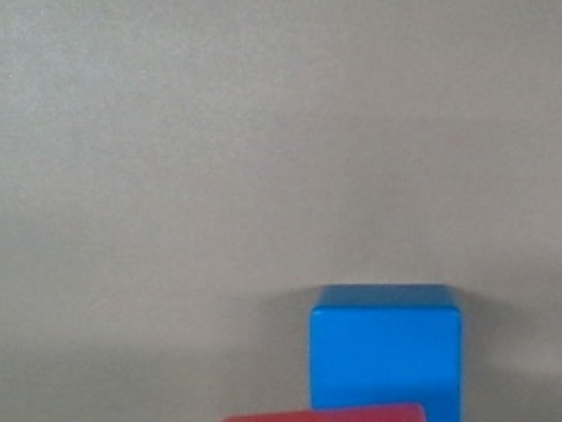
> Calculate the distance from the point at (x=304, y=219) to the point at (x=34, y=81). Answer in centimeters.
11.5
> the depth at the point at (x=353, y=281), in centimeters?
28.8
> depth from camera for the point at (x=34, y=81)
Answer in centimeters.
30.2
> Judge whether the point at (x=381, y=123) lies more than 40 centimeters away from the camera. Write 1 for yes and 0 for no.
0
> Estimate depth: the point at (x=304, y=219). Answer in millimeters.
289
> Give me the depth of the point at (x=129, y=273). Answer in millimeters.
302
